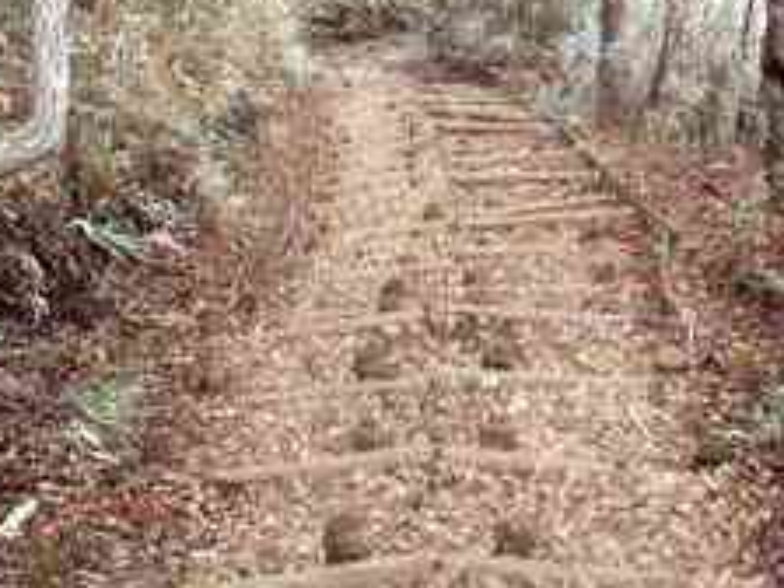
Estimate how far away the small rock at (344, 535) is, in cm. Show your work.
Edges: (344, 511), (344, 564)
Real span ~ 12.7 cm
Span in the image = 564 - 511 = 53 px
Focal length ~ 950 px
Distance = focal length * real span / span in the image = 950 * 12.7 / 53 = 227.6 cm
